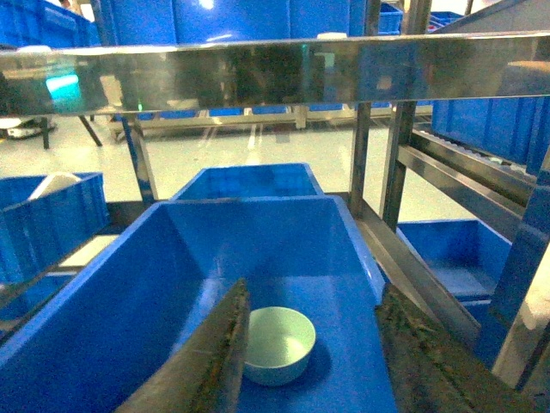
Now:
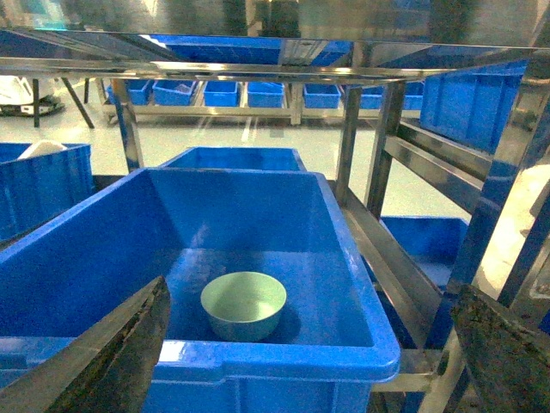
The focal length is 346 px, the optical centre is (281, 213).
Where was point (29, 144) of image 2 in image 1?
[43, 177]
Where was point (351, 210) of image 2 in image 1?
[367, 222]
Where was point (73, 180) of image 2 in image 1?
[88, 209]
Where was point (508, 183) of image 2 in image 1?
out of view
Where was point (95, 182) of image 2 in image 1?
[109, 209]
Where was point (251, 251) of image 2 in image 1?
[272, 279]
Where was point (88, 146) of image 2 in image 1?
[100, 175]
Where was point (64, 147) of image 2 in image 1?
[78, 178]
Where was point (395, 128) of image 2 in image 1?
[408, 138]
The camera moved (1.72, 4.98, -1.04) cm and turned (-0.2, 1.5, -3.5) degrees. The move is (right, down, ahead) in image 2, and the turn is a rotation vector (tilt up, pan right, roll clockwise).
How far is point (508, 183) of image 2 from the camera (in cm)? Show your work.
Same point in image 1: out of view, so can't triangulate
Depth by eye ≈ 32.4 cm
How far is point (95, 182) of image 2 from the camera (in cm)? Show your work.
Same point in image 1: (109, 209)
Lens distortion: small
With the camera's turn undone = (109, 209) rotated by (0.2, -1.5, 3.5) degrees = (98, 197)
Parallax in y = 197 − 182 = 15 px
Pixels from centre = 197 − 213 = -16 px
Depth = (focal length × move down − pixels from centre × move ahead) ÷ parallax = (346 × 4.98 − (-16) × (-1.04)) ÷ 15 = (1723.08 − 16.64) ÷ 15 = 1706.44 ÷ 15 = 113.8 cm
